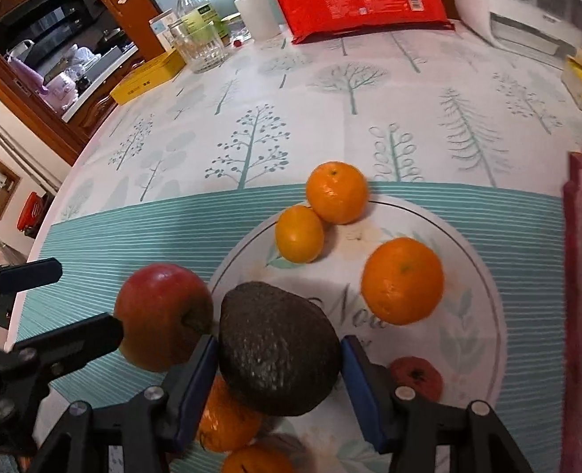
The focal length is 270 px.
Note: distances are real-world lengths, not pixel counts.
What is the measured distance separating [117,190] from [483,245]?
1.281 feet

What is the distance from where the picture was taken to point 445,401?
0.362 feet

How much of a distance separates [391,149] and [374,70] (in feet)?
0.49

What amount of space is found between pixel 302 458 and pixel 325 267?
11.9cm

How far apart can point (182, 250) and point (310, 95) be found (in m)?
0.21

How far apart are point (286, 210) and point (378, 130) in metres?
0.12

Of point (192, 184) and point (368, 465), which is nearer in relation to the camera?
point (368, 465)

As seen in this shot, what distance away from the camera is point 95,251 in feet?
0.83

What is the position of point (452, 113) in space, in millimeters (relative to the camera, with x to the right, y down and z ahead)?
(156, -125, 211)

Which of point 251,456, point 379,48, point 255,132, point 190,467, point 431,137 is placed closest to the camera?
point 251,456

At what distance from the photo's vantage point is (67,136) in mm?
878

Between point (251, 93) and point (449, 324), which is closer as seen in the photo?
point (449, 324)

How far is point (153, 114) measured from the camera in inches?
15.23

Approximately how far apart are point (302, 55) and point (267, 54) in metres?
0.07

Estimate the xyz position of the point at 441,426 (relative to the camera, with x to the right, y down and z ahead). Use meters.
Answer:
(0.047, 0.055, 0.057)

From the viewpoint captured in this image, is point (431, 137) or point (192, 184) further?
point (192, 184)

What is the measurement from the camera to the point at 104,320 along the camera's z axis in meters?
0.09

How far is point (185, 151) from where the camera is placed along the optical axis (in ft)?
0.93

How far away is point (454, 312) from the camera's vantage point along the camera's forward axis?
133 mm

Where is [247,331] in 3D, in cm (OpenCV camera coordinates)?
(-1.7, 3.8, 10.3)

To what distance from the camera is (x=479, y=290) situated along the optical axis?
135 mm

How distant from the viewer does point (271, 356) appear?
9.3cm

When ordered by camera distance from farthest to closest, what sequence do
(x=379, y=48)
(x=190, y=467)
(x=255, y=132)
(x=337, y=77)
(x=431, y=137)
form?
(x=379, y=48), (x=337, y=77), (x=255, y=132), (x=431, y=137), (x=190, y=467)
